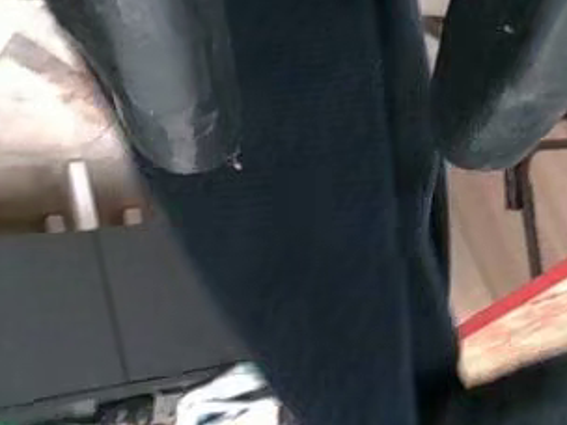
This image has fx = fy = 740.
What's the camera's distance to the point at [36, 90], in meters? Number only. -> 1.322
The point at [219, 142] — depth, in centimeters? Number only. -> 9.2
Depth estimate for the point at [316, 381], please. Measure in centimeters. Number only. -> 16.1
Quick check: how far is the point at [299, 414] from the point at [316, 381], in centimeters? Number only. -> 0.8
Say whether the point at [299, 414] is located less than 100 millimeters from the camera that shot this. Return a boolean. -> False
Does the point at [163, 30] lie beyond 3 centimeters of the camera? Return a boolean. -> True
